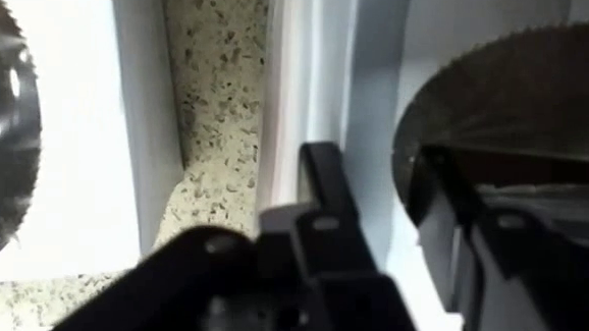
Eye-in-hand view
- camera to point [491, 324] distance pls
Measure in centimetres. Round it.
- About 12 centimetres
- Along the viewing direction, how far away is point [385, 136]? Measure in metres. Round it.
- About 0.17 metres
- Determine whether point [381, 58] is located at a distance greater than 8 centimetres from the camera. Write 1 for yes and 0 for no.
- 1
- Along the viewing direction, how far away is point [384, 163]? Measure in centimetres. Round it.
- About 17 centimetres
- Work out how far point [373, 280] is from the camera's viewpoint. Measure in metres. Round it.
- About 0.11 metres
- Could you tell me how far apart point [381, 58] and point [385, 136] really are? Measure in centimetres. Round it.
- About 2 centimetres
